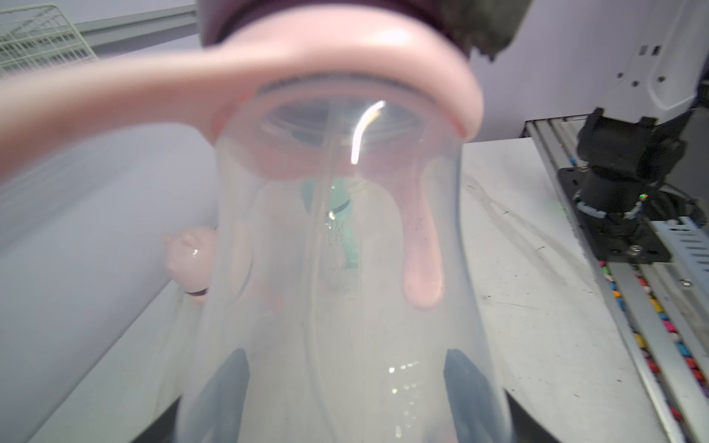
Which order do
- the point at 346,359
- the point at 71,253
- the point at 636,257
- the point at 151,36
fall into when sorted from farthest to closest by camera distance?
the point at 151,36 > the point at 71,253 > the point at 636,257 > the point at 346,359

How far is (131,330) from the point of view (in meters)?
0.442

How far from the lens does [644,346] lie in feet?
0.859

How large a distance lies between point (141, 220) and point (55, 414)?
0.296 meters

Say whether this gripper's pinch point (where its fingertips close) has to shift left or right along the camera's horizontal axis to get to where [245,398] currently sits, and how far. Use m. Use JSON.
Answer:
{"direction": "left", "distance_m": 0.026}

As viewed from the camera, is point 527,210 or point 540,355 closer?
point 540,355

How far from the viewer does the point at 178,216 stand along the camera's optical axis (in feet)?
1.856

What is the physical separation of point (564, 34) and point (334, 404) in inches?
29.11

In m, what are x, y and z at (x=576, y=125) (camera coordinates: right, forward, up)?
(0.518, 0.565, 0.196)

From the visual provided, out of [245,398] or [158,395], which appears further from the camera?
[158,395]

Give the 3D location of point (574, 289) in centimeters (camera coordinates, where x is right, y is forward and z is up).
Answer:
(28.5, 31.4, -8.5)

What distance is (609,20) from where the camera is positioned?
0.479 meters

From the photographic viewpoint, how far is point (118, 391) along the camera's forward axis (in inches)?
14.33

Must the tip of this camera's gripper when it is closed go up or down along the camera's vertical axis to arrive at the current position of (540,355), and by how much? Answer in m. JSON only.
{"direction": "down", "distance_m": 0.091}

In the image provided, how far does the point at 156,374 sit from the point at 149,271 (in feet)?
0.720

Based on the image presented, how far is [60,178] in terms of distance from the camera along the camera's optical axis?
39.3cm

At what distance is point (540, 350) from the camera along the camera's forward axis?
0.277 meters

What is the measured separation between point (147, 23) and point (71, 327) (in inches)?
20.49

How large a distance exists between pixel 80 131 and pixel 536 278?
432 millimetres

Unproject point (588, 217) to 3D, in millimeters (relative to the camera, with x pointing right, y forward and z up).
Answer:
(360, 373, 0)

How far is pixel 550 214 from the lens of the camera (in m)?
0.405

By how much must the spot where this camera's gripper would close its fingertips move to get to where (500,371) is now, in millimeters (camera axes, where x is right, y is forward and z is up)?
(165, 175, -106)

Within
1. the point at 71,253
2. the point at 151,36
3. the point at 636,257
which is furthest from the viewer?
the point at 151,36

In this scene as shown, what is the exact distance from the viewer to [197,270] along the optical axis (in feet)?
0.895

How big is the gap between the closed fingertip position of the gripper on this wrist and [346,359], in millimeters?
130

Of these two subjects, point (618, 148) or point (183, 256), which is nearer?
point (183, 256)

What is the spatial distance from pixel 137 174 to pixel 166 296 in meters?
0.232
